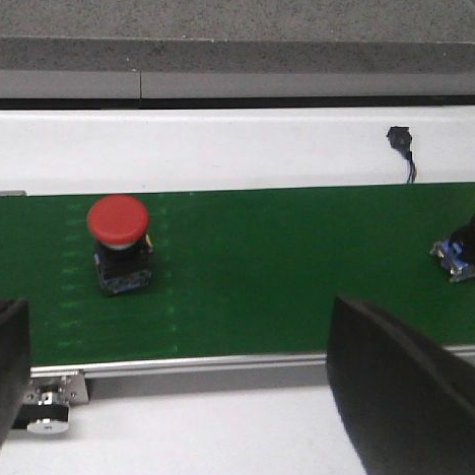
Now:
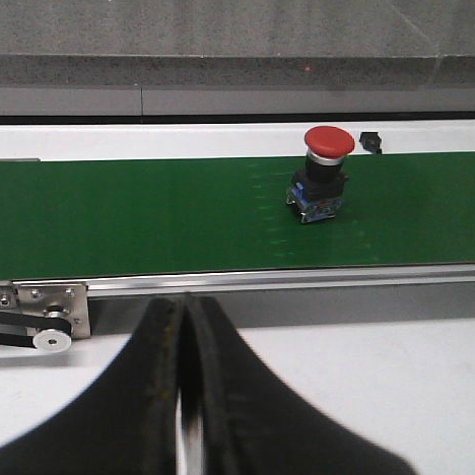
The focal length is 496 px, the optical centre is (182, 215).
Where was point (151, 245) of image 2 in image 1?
[154, 319]
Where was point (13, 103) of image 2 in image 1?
out of view
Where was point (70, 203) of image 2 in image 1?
[60, 257]
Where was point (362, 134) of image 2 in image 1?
[391, 130]
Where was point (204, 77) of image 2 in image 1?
[214, 61]
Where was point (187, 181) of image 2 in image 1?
[194, 223]
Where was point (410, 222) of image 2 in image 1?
[448, 288]
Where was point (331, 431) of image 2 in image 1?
on the gripper
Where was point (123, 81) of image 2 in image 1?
[119, 65]
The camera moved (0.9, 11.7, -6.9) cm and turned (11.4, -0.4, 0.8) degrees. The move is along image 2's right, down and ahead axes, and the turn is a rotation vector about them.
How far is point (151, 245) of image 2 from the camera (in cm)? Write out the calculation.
Match in image 1: (154, 319)
Lens distortion: small
Corrected for the turn = (154, 319) rotated by (-11.4, 0.4, -0.8) degrees = (158, 428)
Parallax in y = 428 - 245 = 183 px
Pixels from centre = 428 - 215 = 213 px
Depth = (focal length * move down - pixels from centre * move ahead) / parallax = (496 * 11.7 - 213 * (-6.9)) / 183 = (5803.2 - (-1469.7)) / 183 = 7272.9 / 183 = 39.7 cm
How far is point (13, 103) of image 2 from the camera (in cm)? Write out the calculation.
Match in image 1: out of view, so can't triangulate
Estimated depth ~ 63.7 cm
